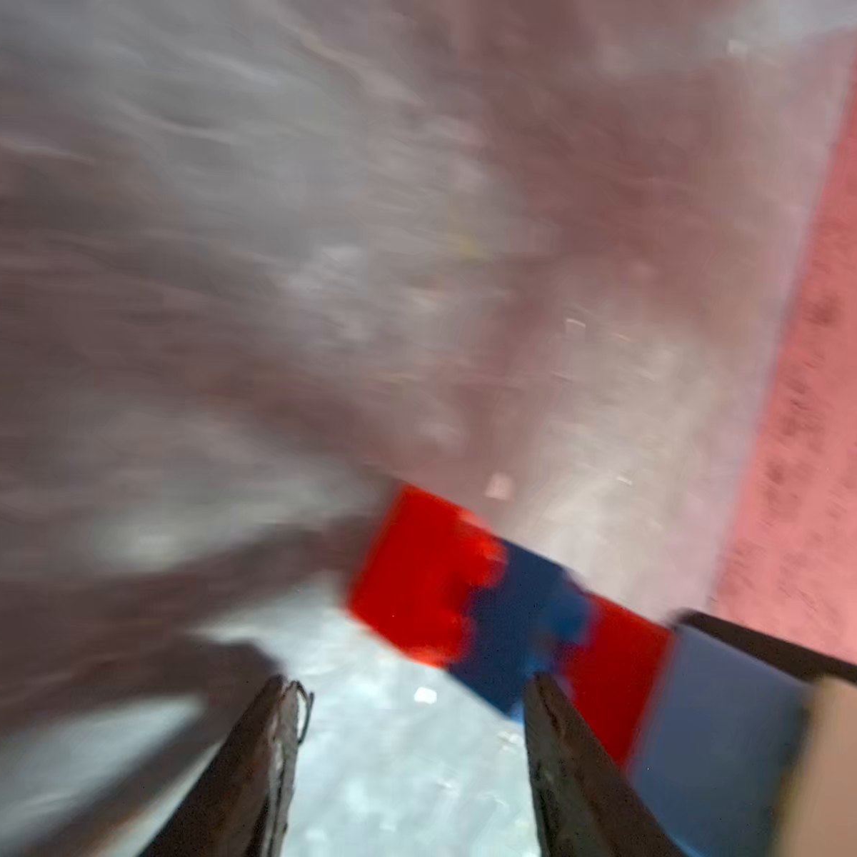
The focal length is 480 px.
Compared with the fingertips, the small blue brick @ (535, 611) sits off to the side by 27 mm to the right.
